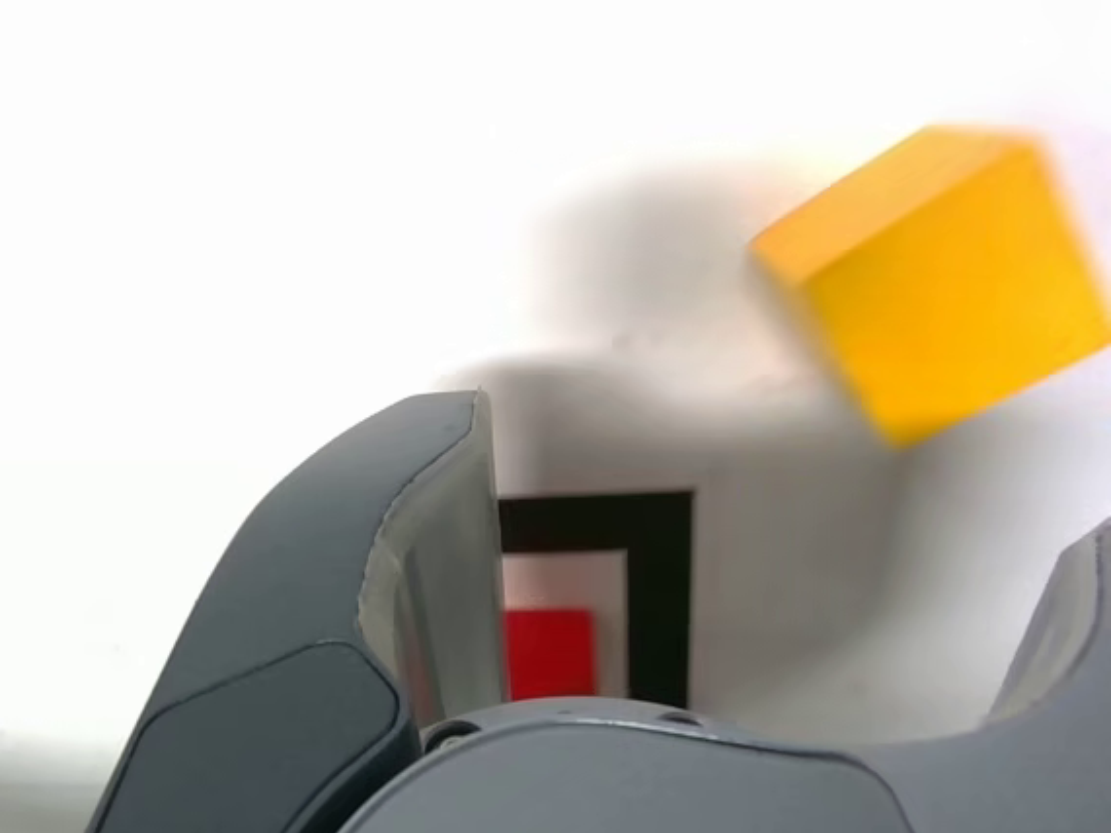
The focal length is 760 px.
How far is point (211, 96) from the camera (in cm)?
16.3
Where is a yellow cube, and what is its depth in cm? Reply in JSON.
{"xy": [940, 277], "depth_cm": 12.7}
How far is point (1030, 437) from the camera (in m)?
0.179
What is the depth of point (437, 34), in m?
0.154
